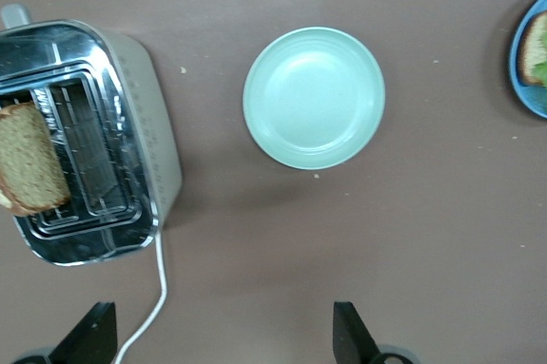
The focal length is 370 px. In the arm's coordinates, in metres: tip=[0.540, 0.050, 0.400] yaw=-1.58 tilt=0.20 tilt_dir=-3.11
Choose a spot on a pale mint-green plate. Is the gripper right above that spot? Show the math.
Pale mint-green plate: pixel (313, 100)
Spot straight below the gripper: (240, 135)
Gap right in the image ≈ 0.108 m
Gap up in the image ≈ 0.050 m
Image right, in the arm's axes = (cos(yaw), sin(yaw)) = (cos(-1.58), sin(-1.58)) = (-0.009, -1.000)
Image up, in the arm's axes = (-sin(yaw), cos(yaw)) = (1.000, -0.009)
Move = gap right × image right + gap up × image up = 0.108 × (-0.009, -1.000) + 0.050 × (1.000, -0.009) = (0.049, -0.108) m
Target = tip + move = (0.540, 0.050) + (0.049, -0.108) = (0.589, -0.058) m
Distance to move = √(0.049² + (-0.108)²) = 0.119 m
Lined up (within 0.02 m)? 0.119 ≥ 0.02, so no
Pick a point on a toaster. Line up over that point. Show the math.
Toaster: pixel (88, 78)
Spot straight below the gripper: (240, 135)
Gap right in the image ≈ -0.140 m
Gap up in the image ≈ 0.094 m
Image right, in the arm's axes = (cos(yaw), sin(yaw)) = (cos(-1.58), sin(-1.58)) = (-0.009, -1.000)
Image up, in the arm's axes = (-sin(yaw), cos(yaw)) = (1.000, -0.009)
Move = gap right × image right + gap up × image up = -0.140 × (-0.009, -1.000) + 0.094 × (1.000, -0.009) = (0.095, 0.139) m
Target = tip + move = (0.540, 0.050) + (0.095, 0.139) = (0.635, 0.189) m
Distance to move = √(0.095² + 0.139²) = 0.168 m
Lined up to begin with (within 0.02 m)? 0.168 ≥ 0.02, so no
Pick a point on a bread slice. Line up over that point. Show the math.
Bread slice: pixel (16, 159)
Spot straight below the gripper: (240, 135)
Gap right in the image ≈ -0.206 m
Gap up in the image ≈ 0.023 m (measured in the arm's xy plane; from this camera angle, the point appears below the landing spot)
Image right, in the arm's axes = (cos(yaw), sin(yaw)) = (cos(-1.58), sin(-1.58)) = (-0.009, -1.000)
Image up, in the arm's axes = (-sin(yaw), cos(yaw)) = (1.000, -0.009)
Move = gap right × image right + gap up × image up = -0.206 × (-0.009, -1.000) + 0.023 × (1.000, -0.009) = (0.025, 0.206) m
Target = tip + move = (0.540, 0.050) + (0.025, 0.206) = (0.565, 0.256) m
Distance to move = √(0.025² + 0.206²) = 0.208 m
Lined up to begin with (within 0.02 m)? 0.208 ≥ 0.02, so no
